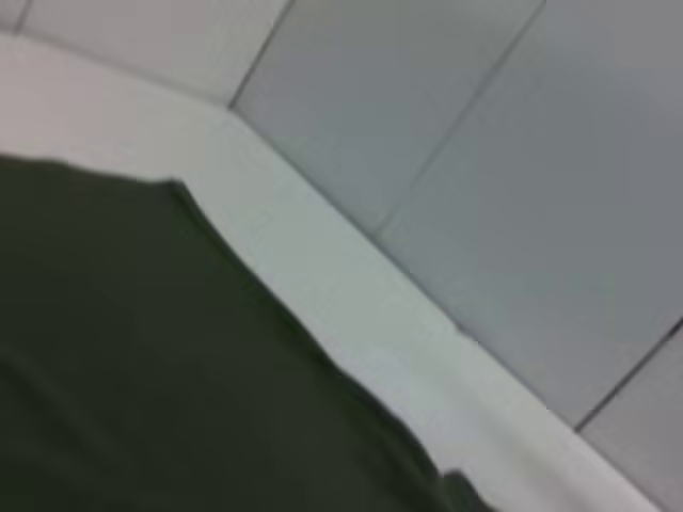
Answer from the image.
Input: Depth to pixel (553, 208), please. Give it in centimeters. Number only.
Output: 80.5
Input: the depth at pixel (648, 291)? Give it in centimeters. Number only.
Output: 73.8
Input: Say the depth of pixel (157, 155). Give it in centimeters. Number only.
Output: 75.8
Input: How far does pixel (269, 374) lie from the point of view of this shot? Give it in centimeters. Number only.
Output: 49.5
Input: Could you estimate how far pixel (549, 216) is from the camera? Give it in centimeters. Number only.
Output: 80.7
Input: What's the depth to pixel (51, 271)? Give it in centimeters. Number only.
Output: 45.3
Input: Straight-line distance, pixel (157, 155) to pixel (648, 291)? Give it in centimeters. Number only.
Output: 58.0
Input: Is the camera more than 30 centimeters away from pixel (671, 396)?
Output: yes
